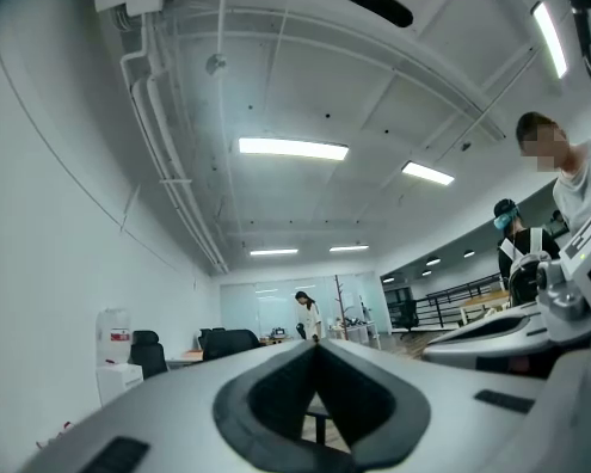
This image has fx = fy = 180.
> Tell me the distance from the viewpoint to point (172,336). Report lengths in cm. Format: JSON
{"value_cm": 208.8}
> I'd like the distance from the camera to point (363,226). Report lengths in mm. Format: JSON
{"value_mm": 5226}
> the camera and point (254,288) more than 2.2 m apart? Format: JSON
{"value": true}
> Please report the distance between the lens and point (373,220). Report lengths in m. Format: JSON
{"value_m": 5.049}
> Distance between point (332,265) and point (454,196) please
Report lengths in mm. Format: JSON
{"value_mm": 3708}
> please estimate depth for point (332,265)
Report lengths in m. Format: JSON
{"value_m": 5.281}
